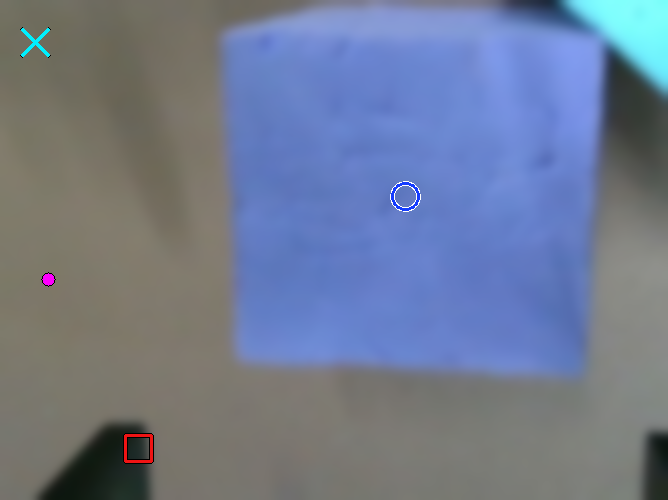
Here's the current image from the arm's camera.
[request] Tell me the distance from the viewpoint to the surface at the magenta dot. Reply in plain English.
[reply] The depth is 23.5 centimetres.
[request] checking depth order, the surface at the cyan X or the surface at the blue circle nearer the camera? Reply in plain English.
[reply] The surface at the blue circle, it seems.
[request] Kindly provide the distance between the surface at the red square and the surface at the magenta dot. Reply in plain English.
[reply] 9.2 centimetres
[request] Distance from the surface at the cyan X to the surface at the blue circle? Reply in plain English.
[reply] It comes to 12.0 centimetres.
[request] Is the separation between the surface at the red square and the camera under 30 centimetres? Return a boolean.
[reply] True
